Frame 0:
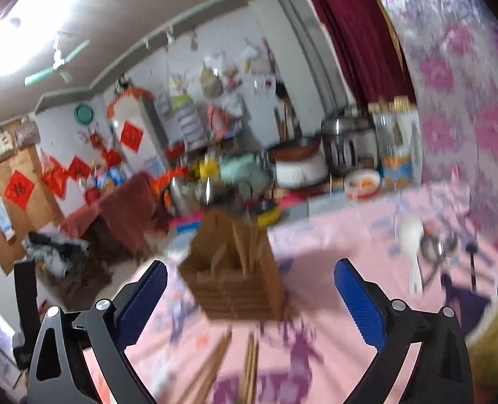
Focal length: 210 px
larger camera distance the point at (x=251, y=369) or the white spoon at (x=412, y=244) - The white spoon at (x=412, y=244)
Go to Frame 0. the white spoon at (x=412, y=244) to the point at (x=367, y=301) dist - 354 mm
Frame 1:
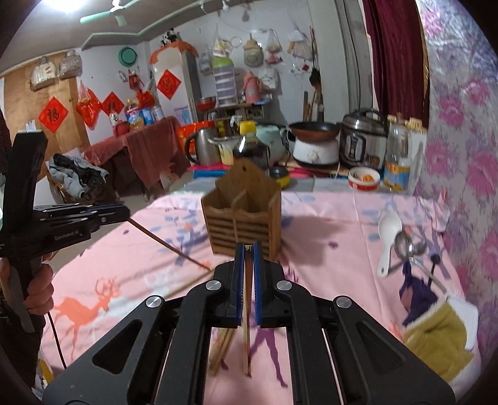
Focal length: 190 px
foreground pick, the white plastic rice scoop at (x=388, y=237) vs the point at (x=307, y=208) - The white plastic rice scoop at (x=388, y=237)
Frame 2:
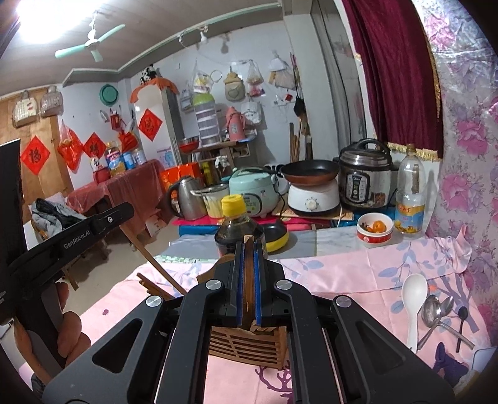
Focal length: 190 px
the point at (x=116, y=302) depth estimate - 395 mm
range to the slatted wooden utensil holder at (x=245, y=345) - 216 mm
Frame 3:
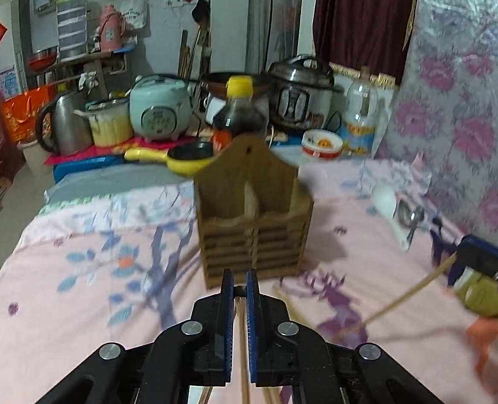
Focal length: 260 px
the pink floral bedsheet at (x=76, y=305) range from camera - 301 mm
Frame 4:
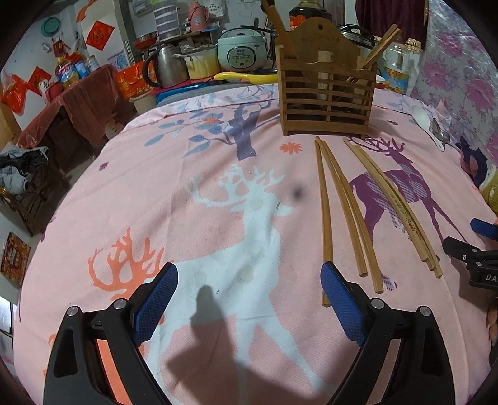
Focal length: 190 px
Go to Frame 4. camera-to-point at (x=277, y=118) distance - 305 mm
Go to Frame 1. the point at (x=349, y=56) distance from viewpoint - 1434 mm
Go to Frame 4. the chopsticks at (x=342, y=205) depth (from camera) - 168 mm
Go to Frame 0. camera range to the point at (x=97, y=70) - 1611 mm
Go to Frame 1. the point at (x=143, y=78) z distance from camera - 2273 mm
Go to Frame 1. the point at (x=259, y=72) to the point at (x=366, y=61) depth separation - 543 mm
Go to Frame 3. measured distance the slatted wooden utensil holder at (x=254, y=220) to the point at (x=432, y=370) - 319 mm
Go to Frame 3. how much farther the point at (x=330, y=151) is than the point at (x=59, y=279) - 350 mm
